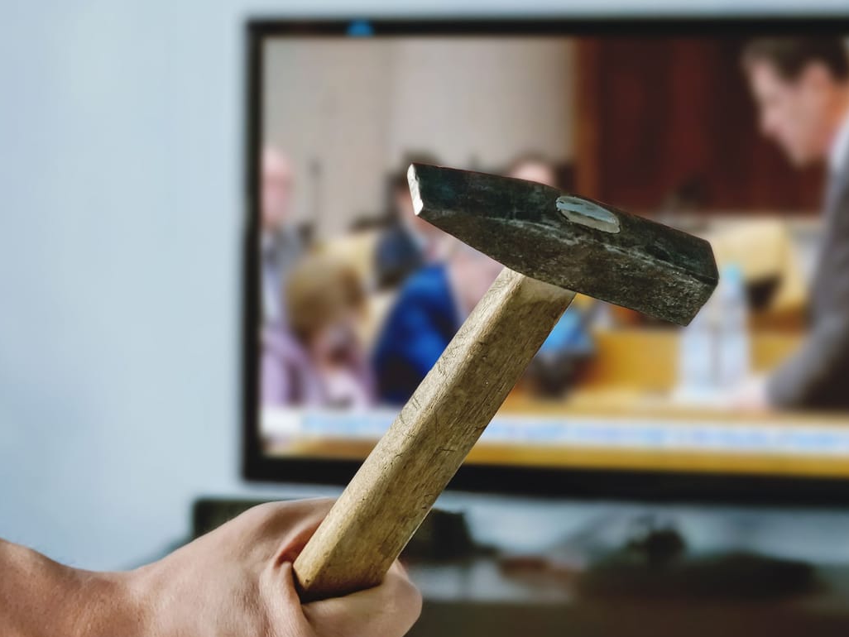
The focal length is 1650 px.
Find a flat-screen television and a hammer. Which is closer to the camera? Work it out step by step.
Flat-screen television: pixel (713, 155), depth: about 140.7 cm
Hammer: pixel (495, 345), depth: about 65.4 cm
Compare the depths: 65.4 < 140.7
Closer to the camera: hammer
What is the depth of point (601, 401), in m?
1.422
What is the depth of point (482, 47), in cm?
142.1
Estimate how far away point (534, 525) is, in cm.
149.1
